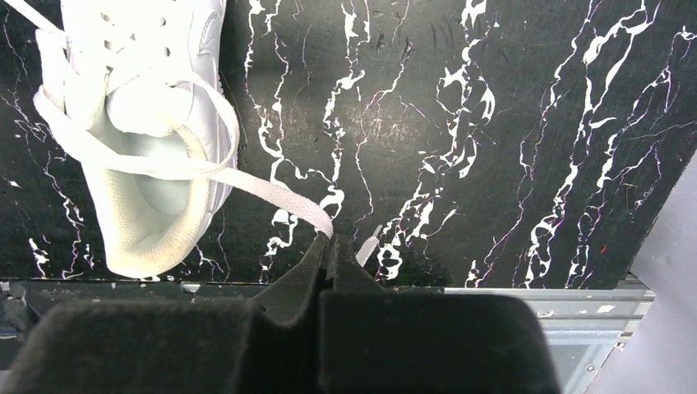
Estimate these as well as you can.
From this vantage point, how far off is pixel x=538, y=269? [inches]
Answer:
Somewhere near 15.0 inches.
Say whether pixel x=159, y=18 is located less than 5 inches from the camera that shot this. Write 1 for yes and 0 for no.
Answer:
0
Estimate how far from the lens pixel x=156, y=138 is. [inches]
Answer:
About 7.3 inches.
